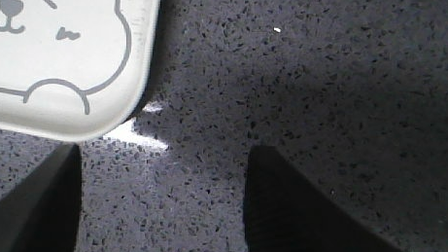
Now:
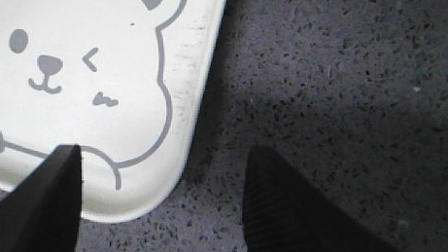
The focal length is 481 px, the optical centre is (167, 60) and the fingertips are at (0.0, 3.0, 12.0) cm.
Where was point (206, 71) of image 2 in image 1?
out of view
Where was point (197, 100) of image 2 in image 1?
[153, 26]
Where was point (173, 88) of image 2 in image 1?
[130, 16]
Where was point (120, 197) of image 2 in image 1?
[89, 119]
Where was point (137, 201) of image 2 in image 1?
[105, 123]
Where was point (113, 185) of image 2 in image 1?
[82, 110]
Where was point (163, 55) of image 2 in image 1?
out of view
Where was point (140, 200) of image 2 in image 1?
[107, 122]
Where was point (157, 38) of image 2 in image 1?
out of view
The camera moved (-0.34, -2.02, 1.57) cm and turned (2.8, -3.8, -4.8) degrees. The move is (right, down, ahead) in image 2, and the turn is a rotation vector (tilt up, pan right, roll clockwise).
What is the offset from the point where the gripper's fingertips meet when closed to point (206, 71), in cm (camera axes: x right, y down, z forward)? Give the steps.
In image 1: out of view, so can't triangulate
Depth ~ 18.0 cm
Right of the camera = (x - centre x) * depth / focal length = (206 - 167) * 18.0 / 481 = 1.5 cm
Down from the camera = (y - centre y) * depth / focal length = (71 - 60) * 18.0 / 481 = 0.4 cm
Offset = (right, down, depth) - fingertips = (1.5, 0.4, 18.0) - (0.0, 3.0, 12.0) = (1.5, -2.6, 6.0) cm
Between the fingers? no
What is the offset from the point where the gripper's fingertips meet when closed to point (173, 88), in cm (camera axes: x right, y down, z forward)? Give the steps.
In image 1: (130, 16)
Lens distortion: small
With the camera's turn undone = (130, 16) rotated by (-2.8, 3.8, 4.8) degrees = (165, 38)
Parallax in y = 38 - 88 = -50 px
Pixels from centre = 38 - 60 = -22 px
Depth = (focal length * move down - pixels from centre * move ahead) / parallax = (481 * (-2.02) - (-22) * 1.57) / (-50) = (-971.62 - (-34.54)) / (-50) = -937.08 / (-50) = 18.7 cm
Right of the camera = (x - centre x) * depth / focal length = (173 - 167) * 18.7 / 481 = 0.2 cm
Down from the camera = (y - centre y) * depth / focal length = (88 - 60) * 18.7 / 481 = 1.1 cm
Offset = (right, down, depth) - fingertips = (0.2, 1.1, 18.7) - (0.0, 3.0, 12.0) = (0.2, -1.9, 6.7) cm
Between the fingers? no
